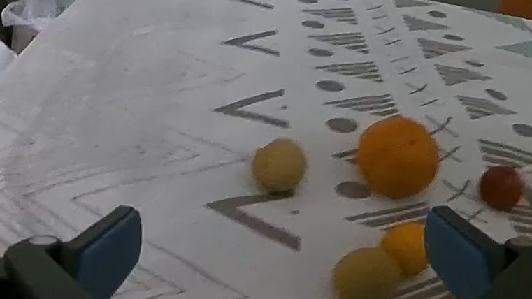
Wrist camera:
The real width of the orange at x=397, y=152 is roughly 0.040 metres.
Width-wise, the yellow-green fruit at x=281, y=161 comes in at 0.027 metres.
Looking at the small yellow fruit at x=401, y=240 and the orange at x=397, y=152, the one further back is the orange.
